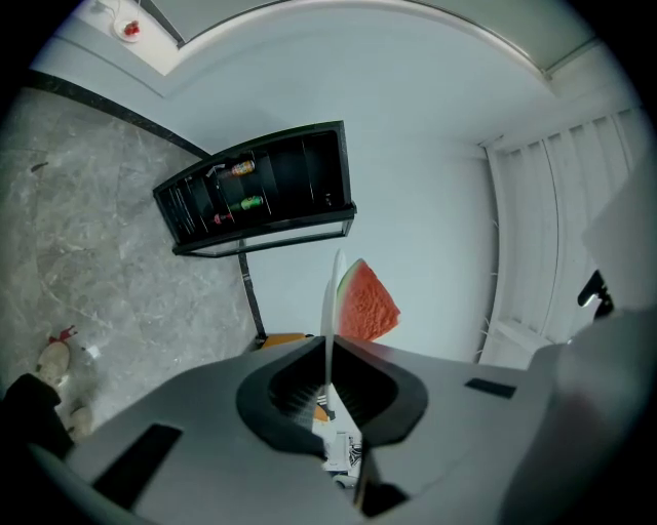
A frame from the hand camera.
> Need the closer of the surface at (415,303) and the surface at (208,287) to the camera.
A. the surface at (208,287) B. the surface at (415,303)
A. the surface at (208,287)
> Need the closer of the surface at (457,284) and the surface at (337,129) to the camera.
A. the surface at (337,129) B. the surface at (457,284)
A. the surface at (337,129)
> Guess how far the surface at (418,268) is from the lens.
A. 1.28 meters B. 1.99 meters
A. 1.28 meters
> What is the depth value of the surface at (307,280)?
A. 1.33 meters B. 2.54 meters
A. 1.33 meters
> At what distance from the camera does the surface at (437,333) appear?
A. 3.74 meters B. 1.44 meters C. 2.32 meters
B. 1.44 meters
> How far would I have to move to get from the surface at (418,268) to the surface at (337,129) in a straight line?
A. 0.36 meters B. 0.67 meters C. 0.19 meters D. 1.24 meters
D. 1.24 meters
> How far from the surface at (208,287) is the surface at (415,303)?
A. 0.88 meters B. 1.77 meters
B. 1.77 meters
